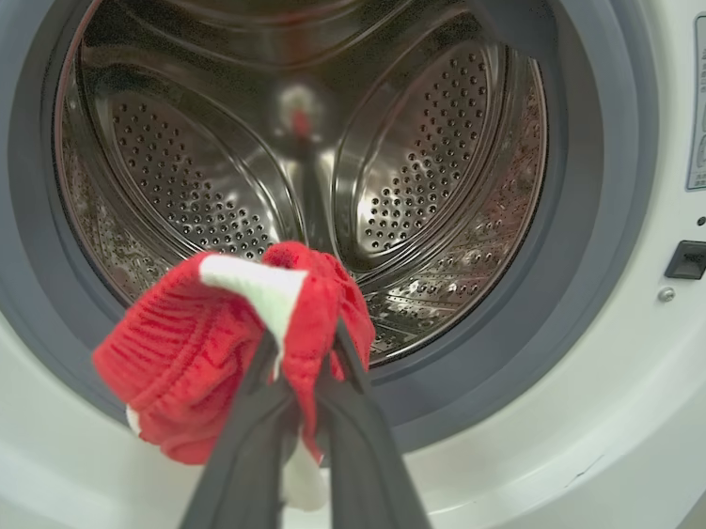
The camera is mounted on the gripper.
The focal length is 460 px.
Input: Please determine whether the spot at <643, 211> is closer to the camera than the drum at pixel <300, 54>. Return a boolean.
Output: true
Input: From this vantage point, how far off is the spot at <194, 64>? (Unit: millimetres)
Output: The camera is 461 millimetres from the spot at <194, 64>.
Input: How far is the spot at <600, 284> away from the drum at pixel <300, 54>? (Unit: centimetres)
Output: Roughly 35.5 centimetres in a straight line.
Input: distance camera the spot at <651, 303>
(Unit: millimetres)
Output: It's about 264 millimetres away.
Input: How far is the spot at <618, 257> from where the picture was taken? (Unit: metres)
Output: It's roughly 0.243 metres from the lens.
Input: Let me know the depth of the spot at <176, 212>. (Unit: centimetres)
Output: About 56.0 centimetres from the camera.
